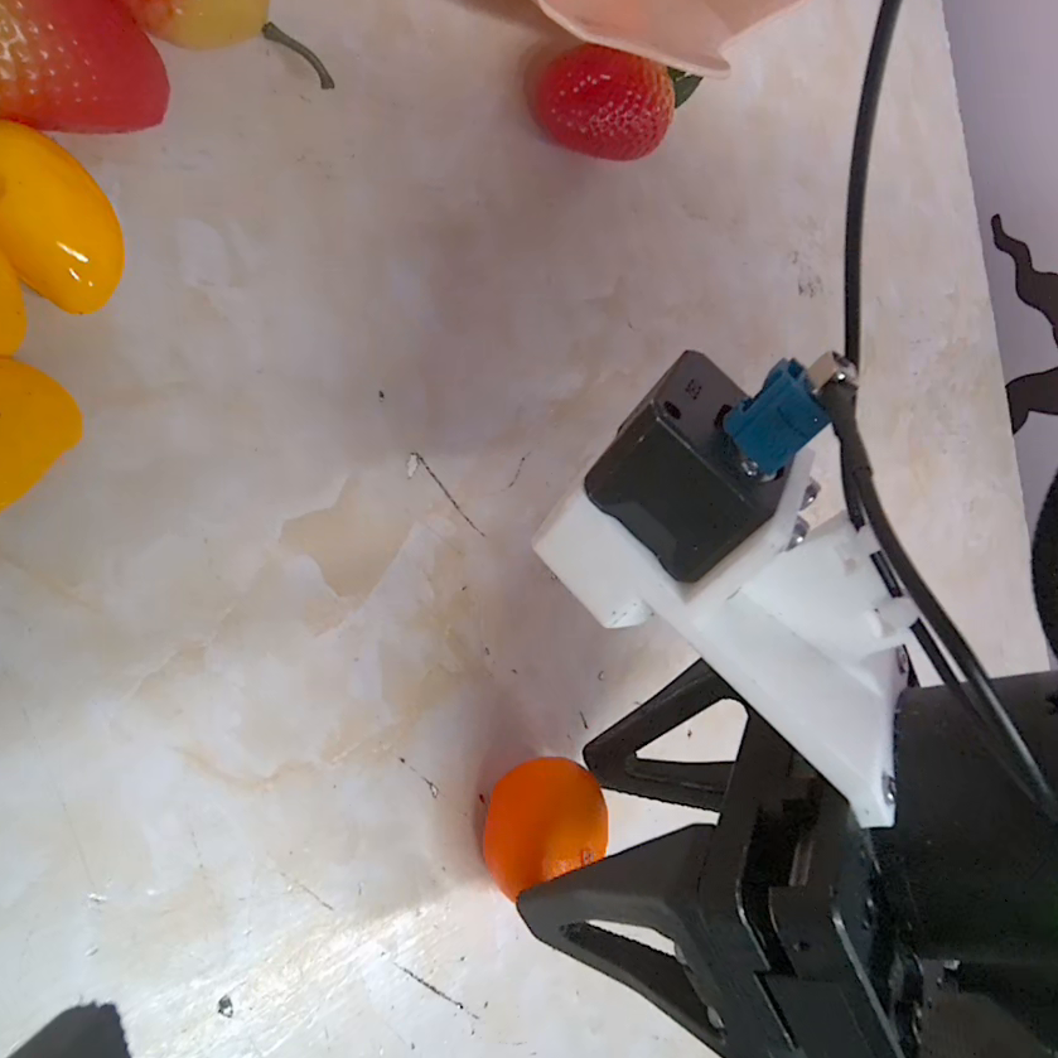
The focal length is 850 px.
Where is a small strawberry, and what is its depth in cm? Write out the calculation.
Location: (602, 101)
Endpoints: (537, 80), (670, 125)
Size in the image = √((670 − 537)² + (125 − 80)²) = 140 px
Actual size ≈ 5.3 cm
Distance from the camera = focal length × actual size ÷ size in the image = 850 × 5.3 ÷ 140 = 32.2 cm
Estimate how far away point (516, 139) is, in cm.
29.8
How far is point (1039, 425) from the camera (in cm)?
66.7
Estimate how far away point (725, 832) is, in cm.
18.3
